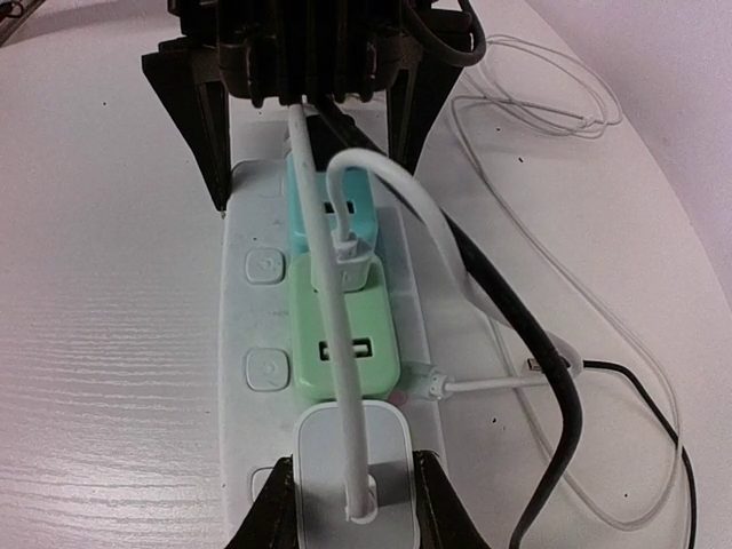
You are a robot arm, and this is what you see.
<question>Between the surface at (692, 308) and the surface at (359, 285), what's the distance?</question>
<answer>approx 0.265m</answer>
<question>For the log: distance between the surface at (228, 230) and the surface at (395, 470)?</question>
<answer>That's roughly 0.116m.</answer>
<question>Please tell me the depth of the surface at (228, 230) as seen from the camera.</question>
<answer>About 0.158m from the camera.</answer>
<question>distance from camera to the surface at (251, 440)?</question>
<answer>Close to 0.119m.</answer>
